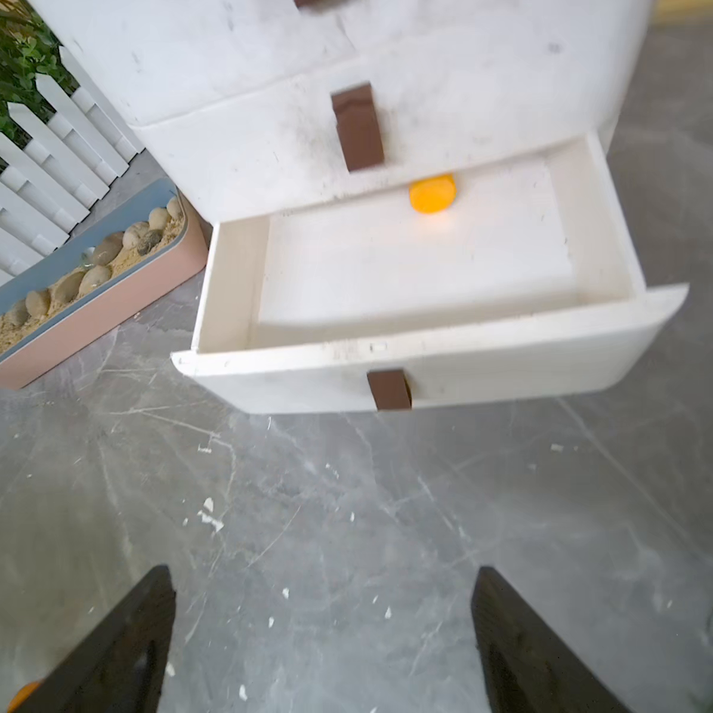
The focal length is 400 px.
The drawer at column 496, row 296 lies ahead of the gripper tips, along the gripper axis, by 0.204 metres.
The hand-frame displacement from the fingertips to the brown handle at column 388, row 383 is 0.041 metres right, 0.025 metres down and 0.132 metres forward.
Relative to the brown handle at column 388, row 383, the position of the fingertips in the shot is lower.
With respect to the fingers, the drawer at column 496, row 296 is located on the right.
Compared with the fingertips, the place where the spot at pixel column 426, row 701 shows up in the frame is lower.
